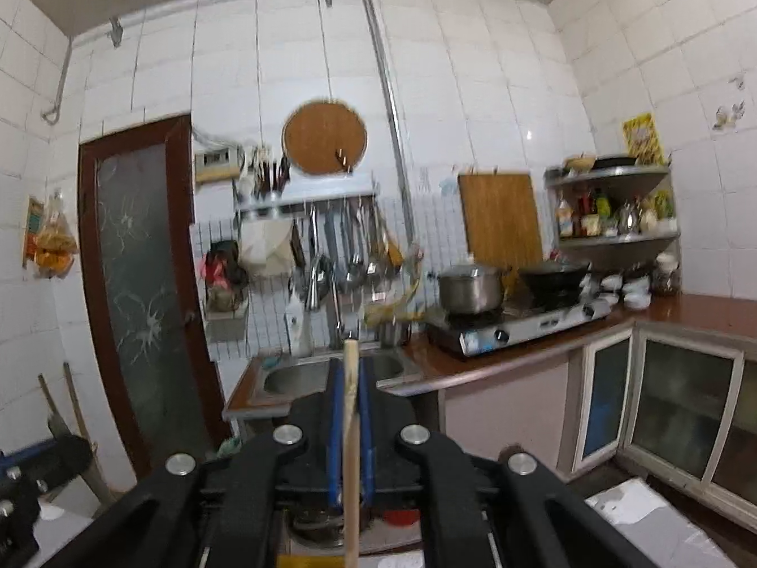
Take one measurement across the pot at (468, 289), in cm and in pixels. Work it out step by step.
True size ~ 17.7 cm
Opposite edges: (472, 263), (472, 315)
Size in pixels = 315 - 263 = 52 px
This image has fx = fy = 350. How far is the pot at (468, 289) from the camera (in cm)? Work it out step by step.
Distance = focal length * true size / size in pixels = 350 * 17.7 / 52 = 119.1 cm
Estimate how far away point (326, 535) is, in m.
0.91
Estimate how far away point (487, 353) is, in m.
1.04
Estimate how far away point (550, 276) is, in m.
1.18
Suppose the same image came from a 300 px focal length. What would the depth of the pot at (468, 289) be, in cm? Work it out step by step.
Distance = focal length * true size / size in pixels = 300 * 17.7 / 52 = 102.1 cm
